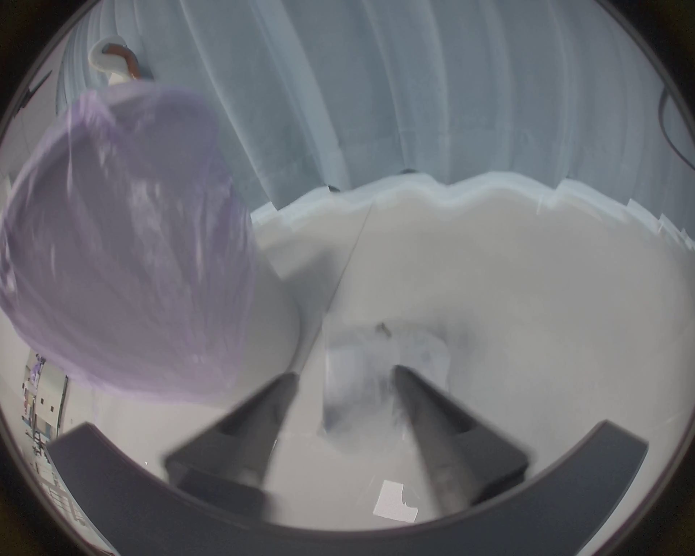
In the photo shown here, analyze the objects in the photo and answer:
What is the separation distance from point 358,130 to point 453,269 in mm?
291

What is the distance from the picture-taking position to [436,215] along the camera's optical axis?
0.972 ft

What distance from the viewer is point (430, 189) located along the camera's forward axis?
1.165ft

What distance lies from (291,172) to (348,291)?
33.2 centimetres

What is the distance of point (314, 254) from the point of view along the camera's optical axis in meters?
0.33

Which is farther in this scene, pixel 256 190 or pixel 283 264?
pixel 256 190

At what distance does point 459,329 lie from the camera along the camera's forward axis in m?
0.17

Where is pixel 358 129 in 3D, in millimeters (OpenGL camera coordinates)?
(22, 272, -287)

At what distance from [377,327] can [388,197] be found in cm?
30.5

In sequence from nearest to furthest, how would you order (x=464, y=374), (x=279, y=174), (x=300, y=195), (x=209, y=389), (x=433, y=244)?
(x=209, y=389) → (x=464, y=374) → (x=433, y=244) → (x=279, y=174) → (x=300, y=195)

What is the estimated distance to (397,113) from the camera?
28.7 centimetres

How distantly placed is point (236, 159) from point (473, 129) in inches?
22.06

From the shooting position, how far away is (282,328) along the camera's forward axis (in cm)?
18.3

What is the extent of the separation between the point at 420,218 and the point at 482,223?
10.5cm

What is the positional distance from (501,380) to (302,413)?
0.610 feet

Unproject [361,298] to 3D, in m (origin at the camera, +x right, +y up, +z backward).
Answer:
(0.018, -0.025, -0.232)

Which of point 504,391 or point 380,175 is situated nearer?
point 504,391

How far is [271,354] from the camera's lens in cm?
16.3

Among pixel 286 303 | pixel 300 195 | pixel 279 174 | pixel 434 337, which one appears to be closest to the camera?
pixel 434 337

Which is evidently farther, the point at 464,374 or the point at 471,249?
the point at 471,249

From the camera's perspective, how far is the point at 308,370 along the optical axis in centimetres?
18.9

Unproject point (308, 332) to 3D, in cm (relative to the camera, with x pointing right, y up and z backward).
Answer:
(-4.6, -6.6, -22.2)

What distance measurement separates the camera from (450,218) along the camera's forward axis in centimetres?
28.0
